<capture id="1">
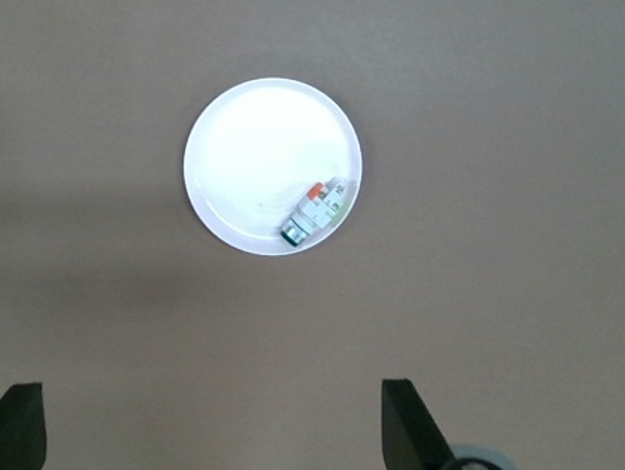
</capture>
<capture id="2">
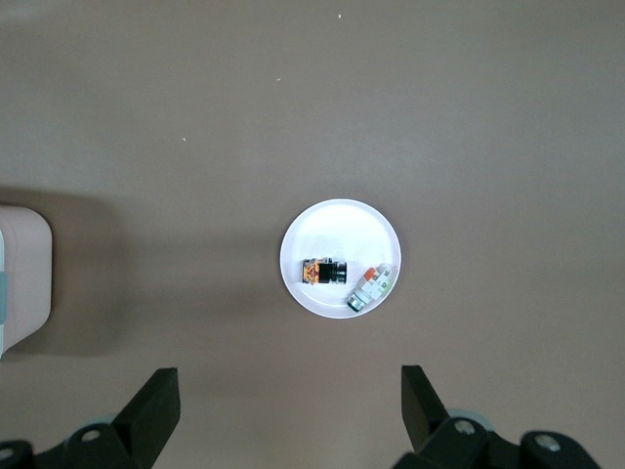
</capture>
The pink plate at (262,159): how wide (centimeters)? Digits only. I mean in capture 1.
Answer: 18.7
